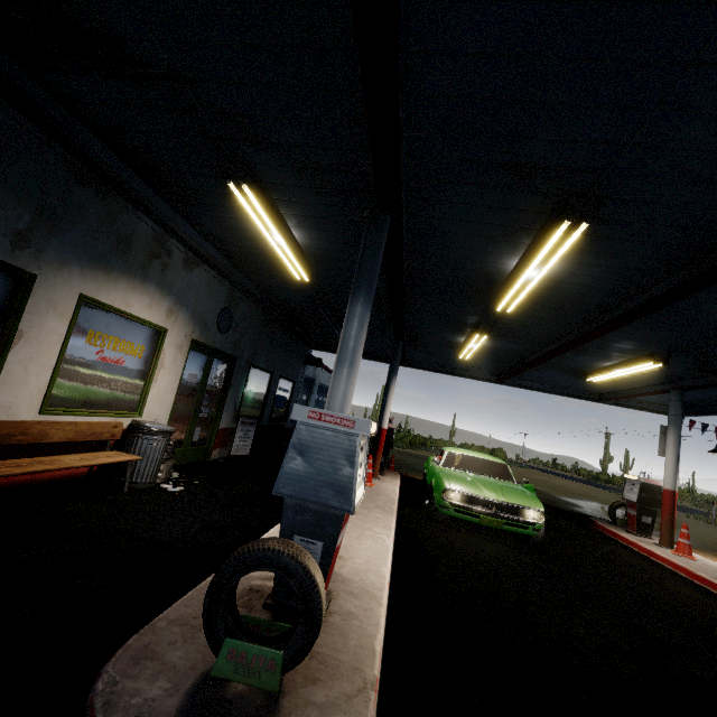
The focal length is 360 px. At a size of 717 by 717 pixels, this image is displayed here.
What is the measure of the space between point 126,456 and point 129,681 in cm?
408

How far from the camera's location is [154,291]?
5.85 meters

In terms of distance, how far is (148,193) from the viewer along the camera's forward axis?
514cm

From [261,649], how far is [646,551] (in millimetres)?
10009

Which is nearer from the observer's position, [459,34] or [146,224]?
[459,34]

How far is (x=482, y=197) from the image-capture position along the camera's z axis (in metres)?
3.88

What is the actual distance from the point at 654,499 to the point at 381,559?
931cm

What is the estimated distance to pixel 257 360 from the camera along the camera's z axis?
396 inches

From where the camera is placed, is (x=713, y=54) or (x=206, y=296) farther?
(x=206, y=296)

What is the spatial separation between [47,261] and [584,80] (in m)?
5.50

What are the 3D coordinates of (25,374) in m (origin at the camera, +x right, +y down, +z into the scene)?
(-3.86, 0.19, 4.15)

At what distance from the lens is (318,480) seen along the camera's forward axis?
2705 mm

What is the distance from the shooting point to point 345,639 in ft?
8.32

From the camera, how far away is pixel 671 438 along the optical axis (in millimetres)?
9062

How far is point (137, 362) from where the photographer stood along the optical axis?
5.84 m

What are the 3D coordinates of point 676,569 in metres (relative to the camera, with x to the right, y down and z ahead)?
(6.54, 4.35, 7.38)

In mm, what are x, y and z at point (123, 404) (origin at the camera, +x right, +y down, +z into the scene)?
(-3752, 743, 5730)

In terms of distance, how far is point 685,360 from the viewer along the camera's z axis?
24.8ft

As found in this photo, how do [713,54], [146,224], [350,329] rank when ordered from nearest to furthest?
[713,54] → [350,329] → [146,224]

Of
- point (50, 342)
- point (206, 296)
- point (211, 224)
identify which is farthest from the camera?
point (206, 296)

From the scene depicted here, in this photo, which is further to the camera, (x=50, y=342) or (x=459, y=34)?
(x=50, y=342)

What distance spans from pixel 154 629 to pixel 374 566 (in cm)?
229

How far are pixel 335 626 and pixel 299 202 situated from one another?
15.0ft
